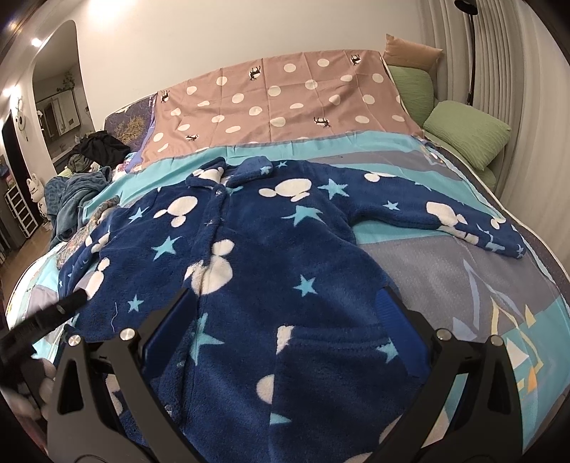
[request] i need the depth for the pink dotted sheet at (285, 93)
[a] 231.5 cm
[b] 152.6 cm
[c] 100.6 cm
[d] 351.1 cm
[reply] [c] 100.6 cm
[request] So how far is the spot at pixel (265, 68) from the pink dotted sheet at (285, 93)?
[a] 22.8 cm
[b] 13.2 cm
[c] 4.4 cm
[d] 7.7 cm
[reply] [a] 22.8 cm
[request] What is the Euclidean distance between the spot at pixel (111, 260) and the spot at pixel (422, 254)?
[a] 16.0 cm
[b] 26.4 cm
[c] 43.5 cm
[d] 9.7 cm
[reply] [c] 43.5 cm
[request] How far into the scene is the spot at pixel (445, 146), counting from the camera?
[a] 78.8 cm
[b] 323.4 cm
[c] 159.6 cm
[reply] [a] 78.8 cm
[request] Compare the depth of the spot at pixel (185, 349) and the spot at pixel (111, 260); which is closer to the camera?
[a] the spot at pixel (185, 349)
[b] the spot at pixel (111, 260)
[reply] [a] the spot at pixel (185, 349)
[request] Which is closer to the camera if you compare the spot at pixel (265, 68) and the spot at pixel (347, 284)?
[a] the spot at pixel (347, 284)
[b] the spot at pixel (265, 68)
[reply] [a] the spot at pixel (347, 284)
